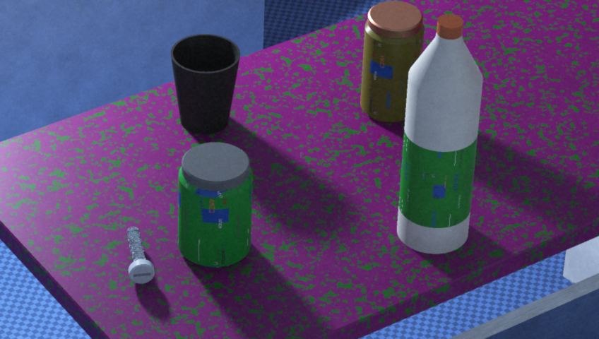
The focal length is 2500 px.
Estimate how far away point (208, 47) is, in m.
3.227
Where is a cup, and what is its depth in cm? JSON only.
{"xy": [205, 81], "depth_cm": 315.9}
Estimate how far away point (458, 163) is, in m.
2.968
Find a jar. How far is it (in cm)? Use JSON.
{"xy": [215, 205], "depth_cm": 294.3}
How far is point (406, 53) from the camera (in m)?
3.190
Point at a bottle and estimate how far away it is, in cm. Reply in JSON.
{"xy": [439, 143], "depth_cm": 294.3}
